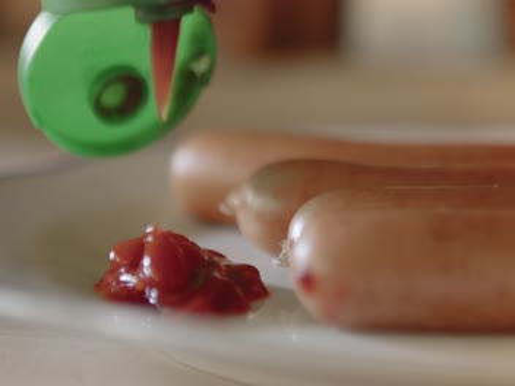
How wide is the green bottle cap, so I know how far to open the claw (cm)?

4.3

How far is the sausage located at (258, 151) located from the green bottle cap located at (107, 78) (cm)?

6.5

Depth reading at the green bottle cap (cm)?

32.7

